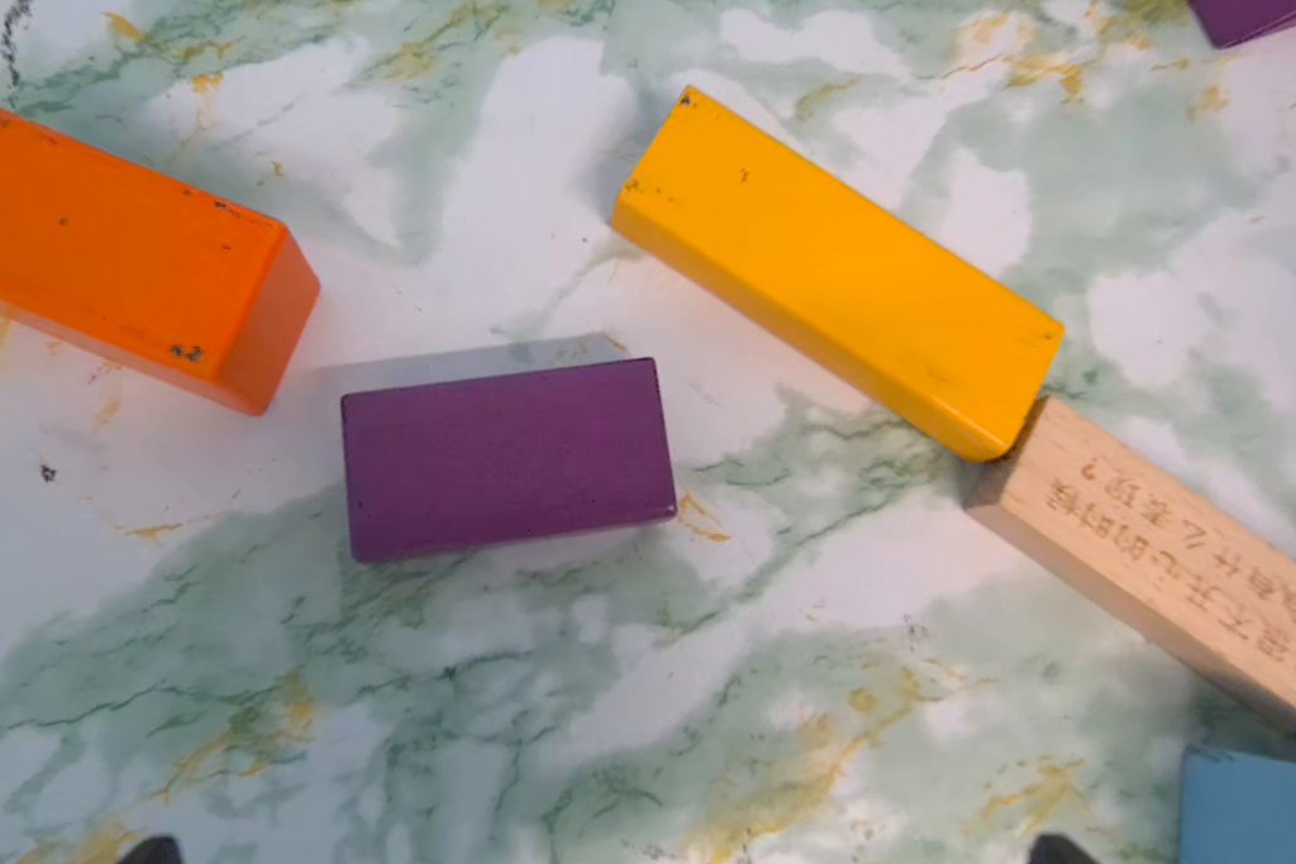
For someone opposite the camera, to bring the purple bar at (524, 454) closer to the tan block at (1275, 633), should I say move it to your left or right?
left

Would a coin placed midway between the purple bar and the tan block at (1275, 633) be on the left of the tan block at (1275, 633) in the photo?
yes

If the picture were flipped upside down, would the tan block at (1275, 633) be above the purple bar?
yes

